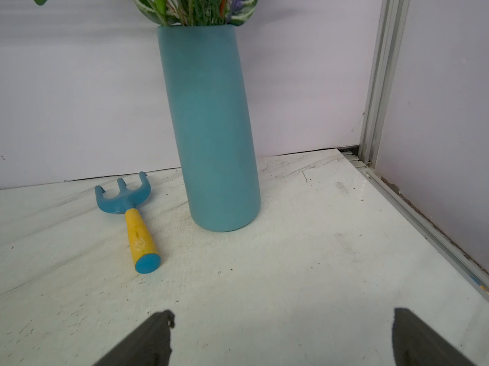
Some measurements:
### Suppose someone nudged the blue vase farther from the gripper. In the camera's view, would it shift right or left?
left

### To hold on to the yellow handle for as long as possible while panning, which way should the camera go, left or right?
left

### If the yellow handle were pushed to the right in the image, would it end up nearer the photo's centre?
yes

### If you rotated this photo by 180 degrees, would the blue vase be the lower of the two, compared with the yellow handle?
yes

